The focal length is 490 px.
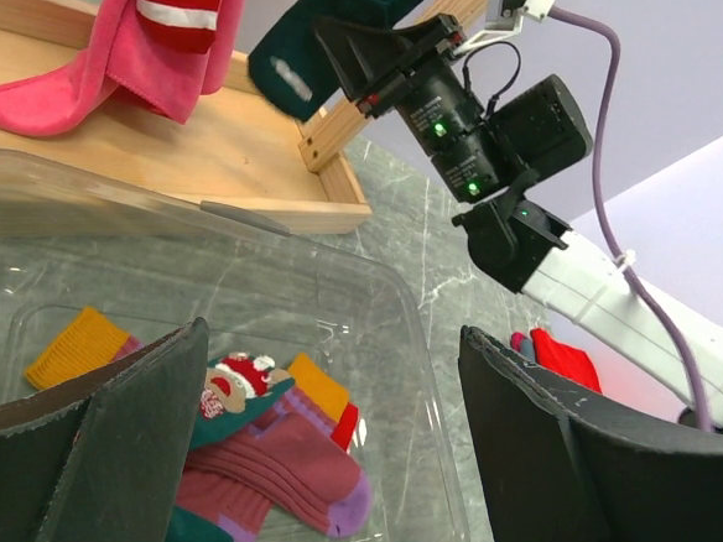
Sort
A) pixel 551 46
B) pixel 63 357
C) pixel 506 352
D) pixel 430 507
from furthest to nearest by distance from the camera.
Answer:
1. pixel 551 46
2. pixel 430 507
3. pixel 63 357
4. pixel 506 352

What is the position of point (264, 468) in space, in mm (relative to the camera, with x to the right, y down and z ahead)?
(-80, 162, 393)

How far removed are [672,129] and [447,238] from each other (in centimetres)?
45.7

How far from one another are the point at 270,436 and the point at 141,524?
30.1cm

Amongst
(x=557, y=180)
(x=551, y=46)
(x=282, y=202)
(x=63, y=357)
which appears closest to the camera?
(x=63, y=357)

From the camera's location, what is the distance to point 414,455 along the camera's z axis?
19.48 inches

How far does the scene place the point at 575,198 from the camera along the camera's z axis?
1032 mm

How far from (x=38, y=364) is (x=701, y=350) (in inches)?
18.97

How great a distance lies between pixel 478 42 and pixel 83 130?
372 millimetres

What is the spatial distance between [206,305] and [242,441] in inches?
5.85

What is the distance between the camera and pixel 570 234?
1.355 ft

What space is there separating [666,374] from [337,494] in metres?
0.29

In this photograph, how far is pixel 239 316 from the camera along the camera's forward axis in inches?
19.28

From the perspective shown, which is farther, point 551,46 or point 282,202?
point 551,46

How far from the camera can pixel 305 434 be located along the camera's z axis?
16.51 inches

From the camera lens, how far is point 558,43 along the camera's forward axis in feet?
2.41

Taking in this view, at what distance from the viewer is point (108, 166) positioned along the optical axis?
461 millimetres

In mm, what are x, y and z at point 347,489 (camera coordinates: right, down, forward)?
(-13, 201, 442)

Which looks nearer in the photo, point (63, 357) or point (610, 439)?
point (610, 439)

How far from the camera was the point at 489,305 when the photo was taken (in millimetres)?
866

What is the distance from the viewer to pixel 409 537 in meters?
0.50

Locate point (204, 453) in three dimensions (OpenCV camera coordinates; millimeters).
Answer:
(-120, 139, 364)

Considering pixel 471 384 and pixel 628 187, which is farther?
pixel 628 187
